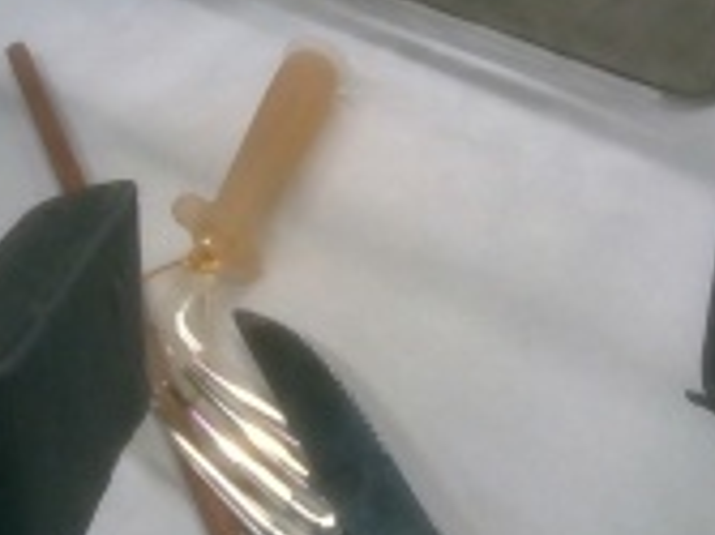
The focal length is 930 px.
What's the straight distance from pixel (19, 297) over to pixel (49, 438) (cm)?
Around 1.1 cm.

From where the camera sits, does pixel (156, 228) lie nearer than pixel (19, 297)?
Nope.

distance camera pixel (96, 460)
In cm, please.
Around 8.4 cm.

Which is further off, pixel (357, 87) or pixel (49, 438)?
Pixel (357, 87).

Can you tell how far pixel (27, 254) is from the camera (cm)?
Around 8.1 cm.

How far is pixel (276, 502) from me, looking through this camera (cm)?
Around 19.4 cm.

